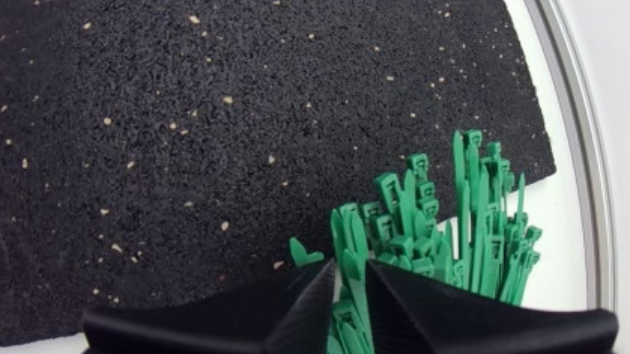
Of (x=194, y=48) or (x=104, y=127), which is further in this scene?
(x=194, y=48)

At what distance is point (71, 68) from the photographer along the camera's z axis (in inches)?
6.23

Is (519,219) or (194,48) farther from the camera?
(194,48)

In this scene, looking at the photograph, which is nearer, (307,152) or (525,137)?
(307,152)

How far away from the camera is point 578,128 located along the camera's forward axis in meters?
0.336

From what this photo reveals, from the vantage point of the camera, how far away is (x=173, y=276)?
17.1 cm

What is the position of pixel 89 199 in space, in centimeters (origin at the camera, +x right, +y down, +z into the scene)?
(-12.5, 1.2, 15.8)

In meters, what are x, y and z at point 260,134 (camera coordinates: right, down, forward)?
(-0.032, -0.024, 0.197)

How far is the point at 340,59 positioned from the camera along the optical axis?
0.727ft

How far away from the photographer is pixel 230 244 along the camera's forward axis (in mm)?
185

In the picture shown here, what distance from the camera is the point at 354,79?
22.3cm

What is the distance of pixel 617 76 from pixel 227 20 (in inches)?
17.50

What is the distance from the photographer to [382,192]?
126 mm

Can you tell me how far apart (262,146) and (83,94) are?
0.115 metres

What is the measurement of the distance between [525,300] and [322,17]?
0.323 meters

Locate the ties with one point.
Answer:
[466, 216]

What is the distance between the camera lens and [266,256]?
0.191 m

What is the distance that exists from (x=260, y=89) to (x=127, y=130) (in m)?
0.083
